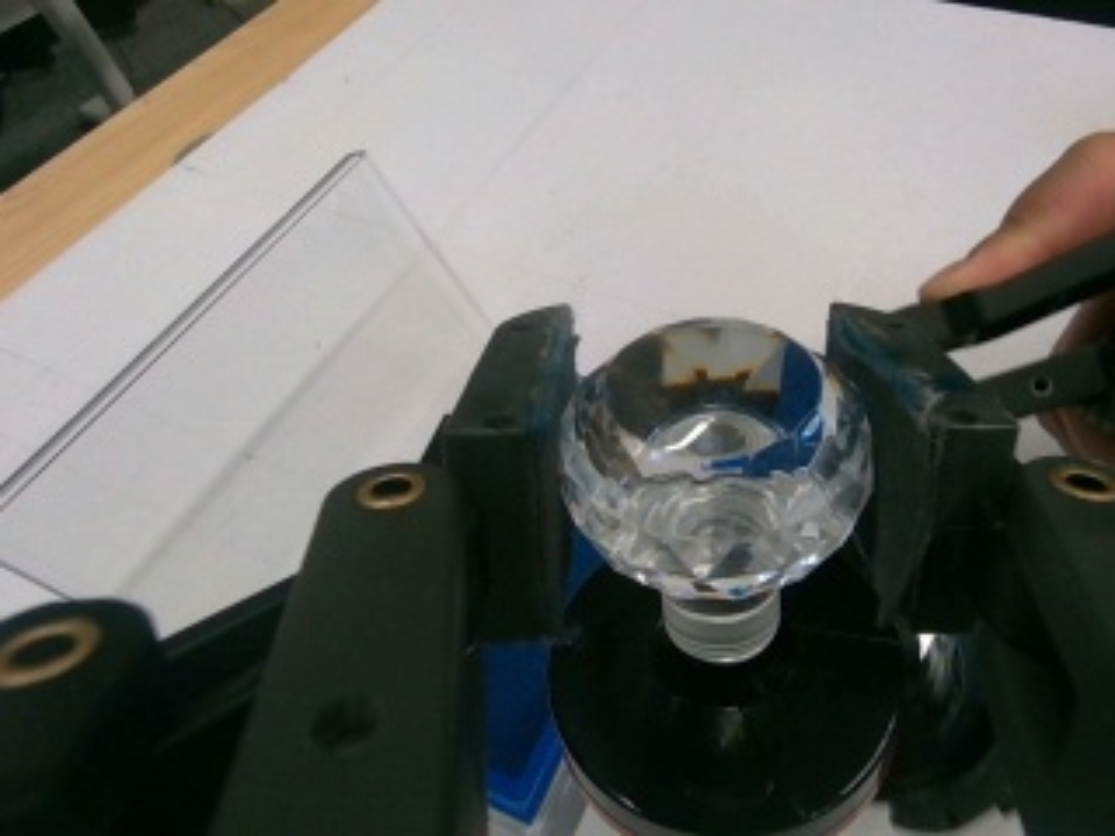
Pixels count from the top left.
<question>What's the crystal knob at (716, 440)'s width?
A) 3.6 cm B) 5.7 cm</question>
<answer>A</answer>
